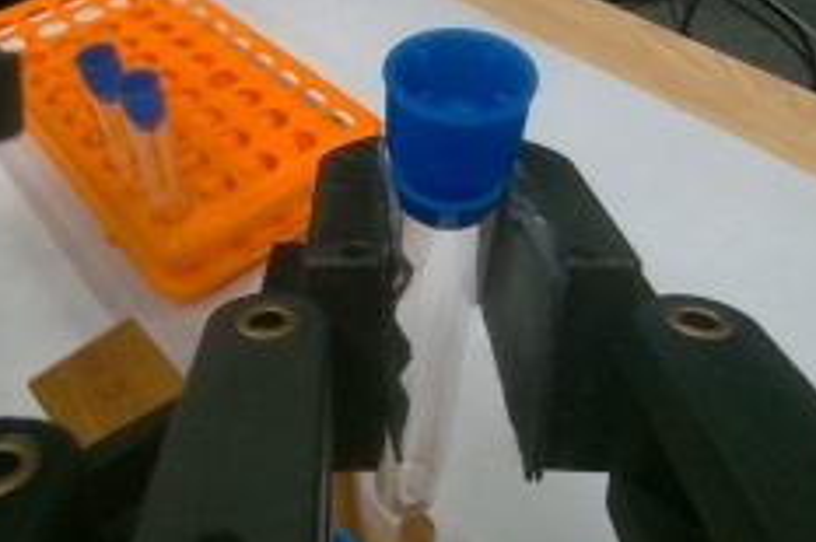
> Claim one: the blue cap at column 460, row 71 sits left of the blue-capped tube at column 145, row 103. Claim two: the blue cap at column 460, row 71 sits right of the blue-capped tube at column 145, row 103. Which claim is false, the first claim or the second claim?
The first claim
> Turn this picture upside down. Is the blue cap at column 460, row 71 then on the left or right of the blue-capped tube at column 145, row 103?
Left
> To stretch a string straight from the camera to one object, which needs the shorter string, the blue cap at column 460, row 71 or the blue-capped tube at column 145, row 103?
The blue cap
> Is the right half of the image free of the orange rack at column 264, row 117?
Yes
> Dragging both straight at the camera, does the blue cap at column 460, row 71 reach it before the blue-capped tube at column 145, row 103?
Yes
